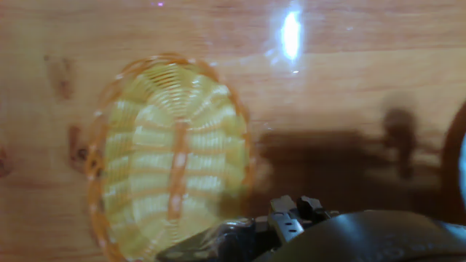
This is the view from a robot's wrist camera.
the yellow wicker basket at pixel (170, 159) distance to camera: 32.0 centimetres
